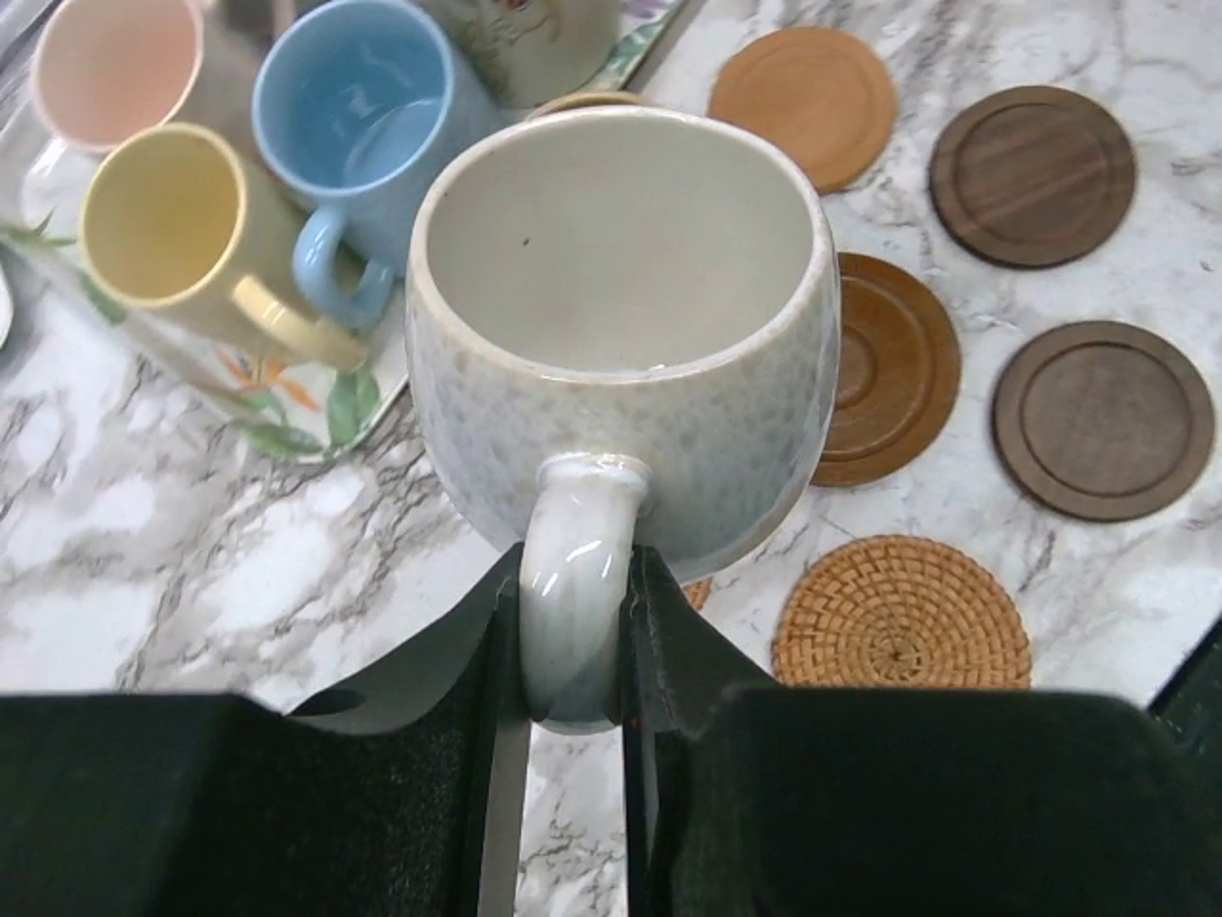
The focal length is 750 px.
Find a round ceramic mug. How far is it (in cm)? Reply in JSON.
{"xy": [625, 281], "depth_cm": 18.9}
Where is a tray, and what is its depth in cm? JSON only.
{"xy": [302, 411], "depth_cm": 39.2}
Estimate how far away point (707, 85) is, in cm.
38.4
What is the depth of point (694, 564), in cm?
15.3
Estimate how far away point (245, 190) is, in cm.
30.1
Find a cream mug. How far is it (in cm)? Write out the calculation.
Position in the image: (188, 230)
Endpoints: (204, 334), (263, 173)
Size in the image = sqrt((263 - 204)**2 + (334 - 173)**2) = 171 px
Physical size ~ 7.6 cm
Depth = focal length * physical size / size in the image = 750 * 7.6 / 171 = 33.3 cm
